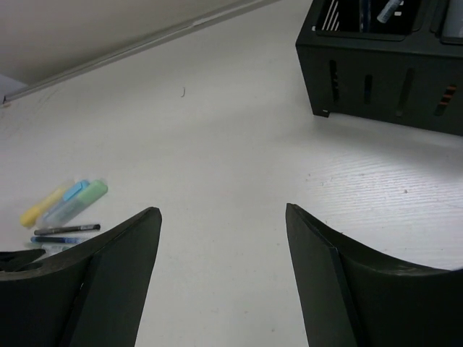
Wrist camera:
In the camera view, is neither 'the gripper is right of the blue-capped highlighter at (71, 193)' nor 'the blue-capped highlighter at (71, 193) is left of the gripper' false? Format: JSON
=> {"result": "yes"}
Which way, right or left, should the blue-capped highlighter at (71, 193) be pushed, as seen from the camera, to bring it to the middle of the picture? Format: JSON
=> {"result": "right"}
